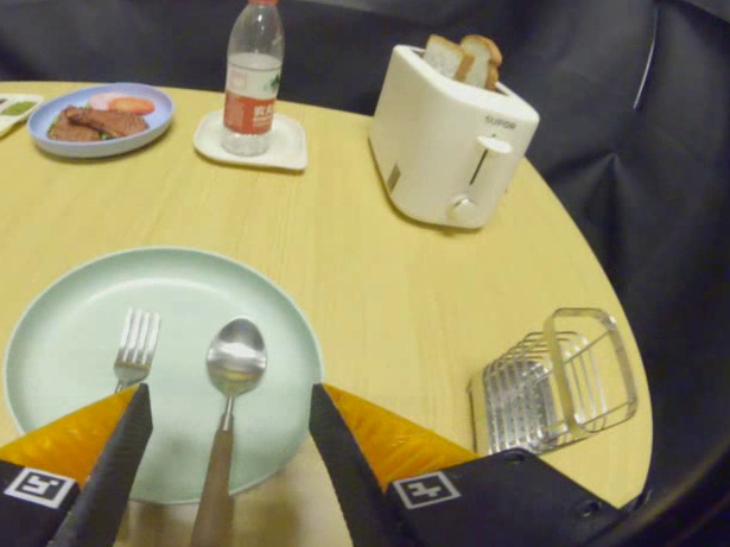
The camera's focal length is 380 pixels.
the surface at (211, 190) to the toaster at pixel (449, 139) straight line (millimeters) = 251
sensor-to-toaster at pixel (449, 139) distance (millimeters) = 343
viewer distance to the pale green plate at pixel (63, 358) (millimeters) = 186
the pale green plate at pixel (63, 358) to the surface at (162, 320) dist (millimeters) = 78
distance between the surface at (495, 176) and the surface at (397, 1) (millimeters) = 469
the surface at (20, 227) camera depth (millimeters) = 243
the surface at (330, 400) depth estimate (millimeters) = 143
